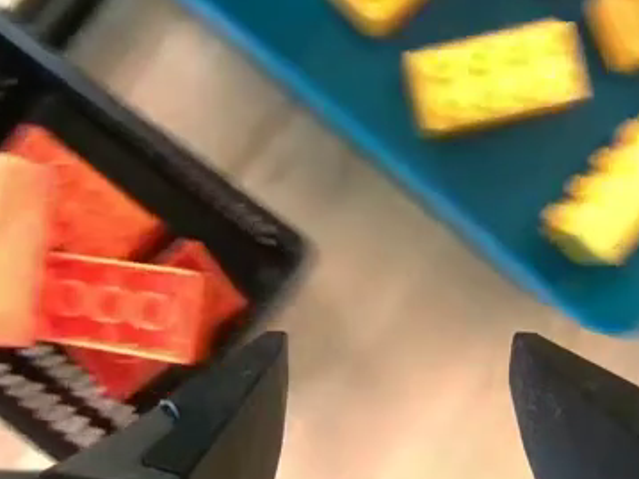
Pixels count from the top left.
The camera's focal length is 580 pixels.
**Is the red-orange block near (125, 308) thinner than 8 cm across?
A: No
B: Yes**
B

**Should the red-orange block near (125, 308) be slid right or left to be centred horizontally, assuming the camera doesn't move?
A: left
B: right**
B

